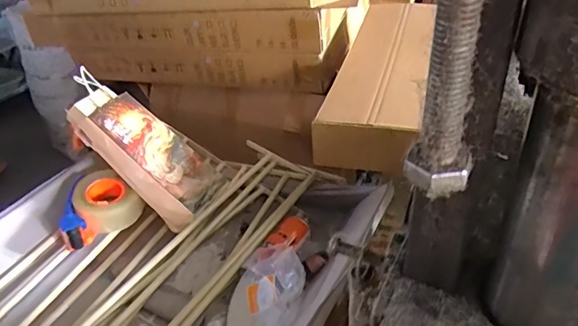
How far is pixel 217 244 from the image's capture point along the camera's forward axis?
3.577 ft

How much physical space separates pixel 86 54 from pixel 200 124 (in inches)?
15.60

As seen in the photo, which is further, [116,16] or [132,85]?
[132,85]

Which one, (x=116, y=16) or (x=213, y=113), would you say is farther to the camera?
(x=213, y=113)

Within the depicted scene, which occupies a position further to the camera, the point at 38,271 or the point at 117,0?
the point at 117,0

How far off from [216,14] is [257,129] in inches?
15.15

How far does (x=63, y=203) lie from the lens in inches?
39.97

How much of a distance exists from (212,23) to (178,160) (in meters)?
0.446

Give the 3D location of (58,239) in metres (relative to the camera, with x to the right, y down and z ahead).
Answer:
(-0.460, 0.151, 0.973)

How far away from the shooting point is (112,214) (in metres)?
0.994

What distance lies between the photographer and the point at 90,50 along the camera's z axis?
146.3 cm

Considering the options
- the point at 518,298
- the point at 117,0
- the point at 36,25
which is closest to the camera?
the point at 518,298

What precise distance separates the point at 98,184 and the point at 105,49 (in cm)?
55.9

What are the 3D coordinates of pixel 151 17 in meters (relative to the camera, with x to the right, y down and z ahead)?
(-0.372, -0.394, 1.325)

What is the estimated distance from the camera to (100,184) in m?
1.038

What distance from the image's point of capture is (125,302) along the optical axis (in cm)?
89.7

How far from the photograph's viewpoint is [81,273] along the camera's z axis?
37.62 inches

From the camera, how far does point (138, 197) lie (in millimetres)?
1014

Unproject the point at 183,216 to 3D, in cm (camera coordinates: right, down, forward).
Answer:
(-21.0, 10.6, 97.7)

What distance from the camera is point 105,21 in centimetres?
138.0

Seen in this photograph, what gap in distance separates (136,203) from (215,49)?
0.524m

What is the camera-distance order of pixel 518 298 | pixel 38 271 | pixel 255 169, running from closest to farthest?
pixel 518 298 → pixel 38 271 → pixel 255 169

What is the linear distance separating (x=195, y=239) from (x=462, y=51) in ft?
3.230
